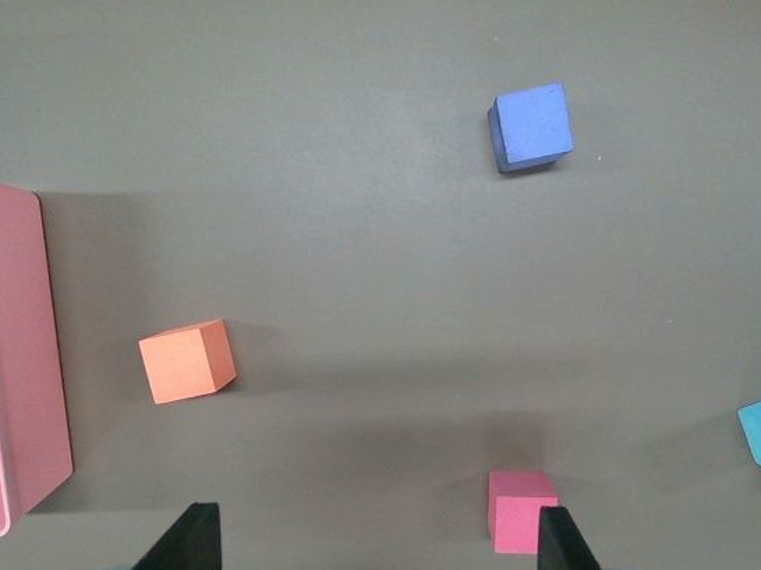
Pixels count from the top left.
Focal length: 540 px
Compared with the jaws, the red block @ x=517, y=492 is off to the right.
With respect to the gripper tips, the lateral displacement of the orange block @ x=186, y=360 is 20cm left.
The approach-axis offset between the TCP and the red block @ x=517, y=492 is 35cm.
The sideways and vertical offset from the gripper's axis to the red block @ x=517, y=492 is 11cm right and 14cm down.
